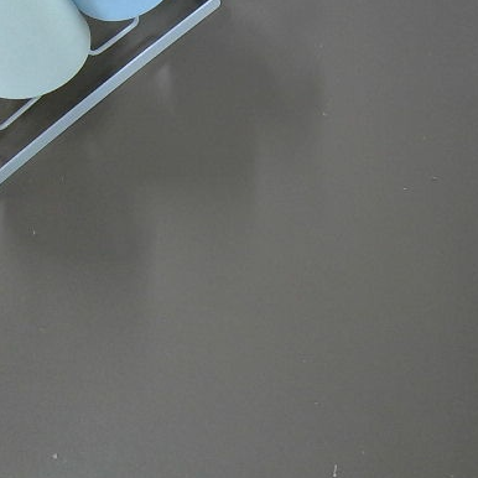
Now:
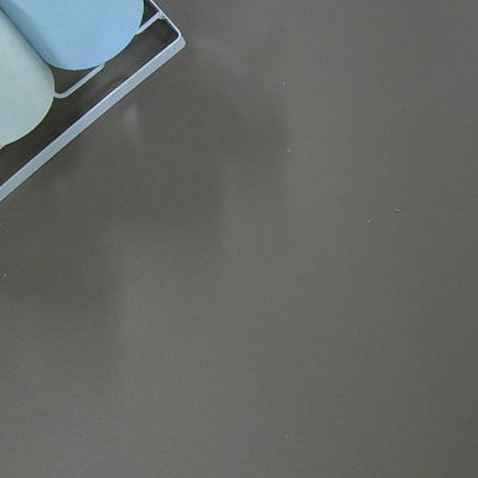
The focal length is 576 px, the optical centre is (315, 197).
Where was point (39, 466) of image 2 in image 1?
[64, 425]
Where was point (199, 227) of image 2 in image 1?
[231, 190]
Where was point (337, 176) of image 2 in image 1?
[373, 142]
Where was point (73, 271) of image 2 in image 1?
[103, 231]
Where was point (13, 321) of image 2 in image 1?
[41, 279]
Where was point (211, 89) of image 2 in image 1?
[245, 50]
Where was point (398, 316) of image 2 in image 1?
[432, 286]
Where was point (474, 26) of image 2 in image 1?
out of view
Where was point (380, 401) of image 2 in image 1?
[412, 371]
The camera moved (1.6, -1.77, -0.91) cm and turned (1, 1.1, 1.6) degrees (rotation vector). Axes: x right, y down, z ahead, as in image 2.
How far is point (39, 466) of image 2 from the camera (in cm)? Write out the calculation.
Same point in image 1: (64, 425)
Lens distortion: small
Without the rotation = (64, 425) rotated by (-1, -1.1, -1.6) degrees = (56, 446)
Shift in y = 446 − 466 = -20 px
Pixels from centre = 446 − 197 = 249 px
Depth = (focal length × move down − pixels from centre × move ahead) ÷ shift = (576 × (-1.77) − 249 × (-0.91)) ÷ (-20) = (-1019.52 − (-226.59)) ÷ (-20) = -792.93 ÷ (-20) = 39.6 cm
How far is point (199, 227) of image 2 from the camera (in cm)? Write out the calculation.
Same point in image 1: (231, 190)
Lens distortion: small
Without the rotation = (231, 190) rotated by (-1, -1.1, -1.6) degrees = (220, 203)
Shift in y = 203 − 227 = -24 px
Pixels from centre = 203 − 197 = 6 px
Depth = (focal length × move down − pixels from centre × move ahead) ÷ shift = (576 × (-1.77) − 6 × (-0.91)) ÷ (-24) = (-1019.52 − (-5.46)) ÷ (-24) = -1014.06 ÷ (-24) = 42.3 cm
